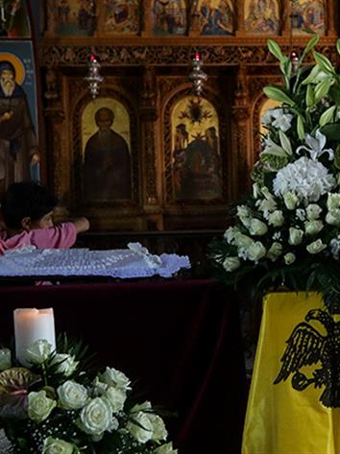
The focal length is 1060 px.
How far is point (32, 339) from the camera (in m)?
2.45
